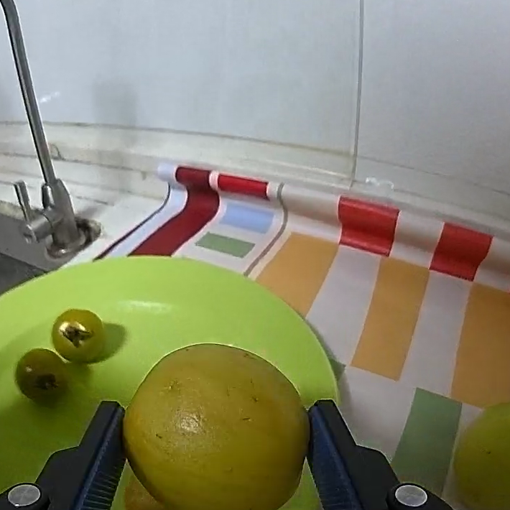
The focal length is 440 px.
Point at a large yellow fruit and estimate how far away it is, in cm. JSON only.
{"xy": [210, 444], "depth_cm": 9.7}
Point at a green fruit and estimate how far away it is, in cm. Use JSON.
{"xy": [506, 455], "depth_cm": 13.7}
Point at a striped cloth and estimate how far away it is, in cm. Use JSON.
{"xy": [498, 314], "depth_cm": 24.8}
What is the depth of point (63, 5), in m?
0.332
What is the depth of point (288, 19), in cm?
25.7
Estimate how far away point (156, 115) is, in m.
0.363
